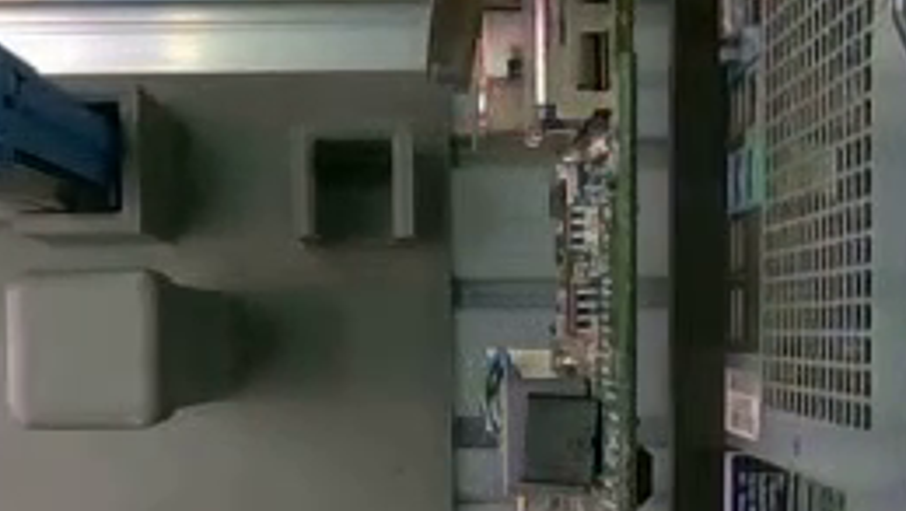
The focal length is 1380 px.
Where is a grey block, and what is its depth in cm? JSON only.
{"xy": [113, 348], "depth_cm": 25.0}
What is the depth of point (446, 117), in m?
0.387
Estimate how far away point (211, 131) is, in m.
0.388
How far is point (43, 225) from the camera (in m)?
0.355
